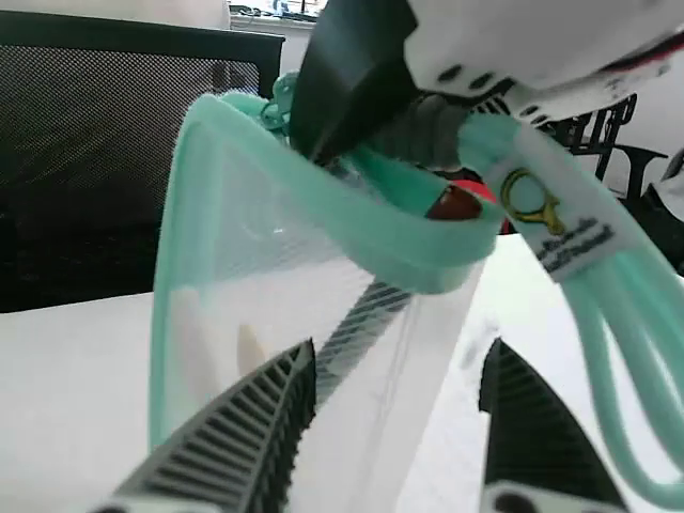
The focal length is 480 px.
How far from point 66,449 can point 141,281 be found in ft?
1.36

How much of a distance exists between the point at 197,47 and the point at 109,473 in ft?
1.61

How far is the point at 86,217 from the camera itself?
660mm

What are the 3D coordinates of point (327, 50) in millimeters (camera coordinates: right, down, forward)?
(-3, -47, 110)

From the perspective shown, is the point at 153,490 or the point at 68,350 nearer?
the point at 153,490

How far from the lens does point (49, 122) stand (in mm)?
586

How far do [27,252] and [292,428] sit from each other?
0.71 m

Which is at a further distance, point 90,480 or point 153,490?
point 90,480

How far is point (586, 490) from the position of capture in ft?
0.25

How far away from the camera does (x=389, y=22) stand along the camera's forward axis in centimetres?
9.6

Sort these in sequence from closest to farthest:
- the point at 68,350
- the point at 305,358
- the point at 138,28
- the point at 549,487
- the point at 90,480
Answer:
the point at 549,487 < the point at 305,358 < the point at 90,480 < the point at 68,350 < the point at 138,28

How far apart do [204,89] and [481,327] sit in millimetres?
446

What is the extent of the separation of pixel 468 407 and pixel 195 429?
1.039ft

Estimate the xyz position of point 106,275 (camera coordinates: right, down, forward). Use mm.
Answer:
(-335, 26, 689)

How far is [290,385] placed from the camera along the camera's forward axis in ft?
0.36

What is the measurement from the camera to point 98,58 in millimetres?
567

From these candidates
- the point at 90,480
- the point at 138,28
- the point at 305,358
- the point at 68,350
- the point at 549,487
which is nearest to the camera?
the point at 549,487

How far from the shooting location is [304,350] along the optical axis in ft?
0.41

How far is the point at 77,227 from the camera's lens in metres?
0.66

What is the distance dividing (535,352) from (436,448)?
0.558ft

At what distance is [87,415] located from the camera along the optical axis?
13.34 inches

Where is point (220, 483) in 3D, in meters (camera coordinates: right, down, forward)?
(-0.021, 0.039, 0.084)

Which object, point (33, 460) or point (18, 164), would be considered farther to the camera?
point (18, 164)
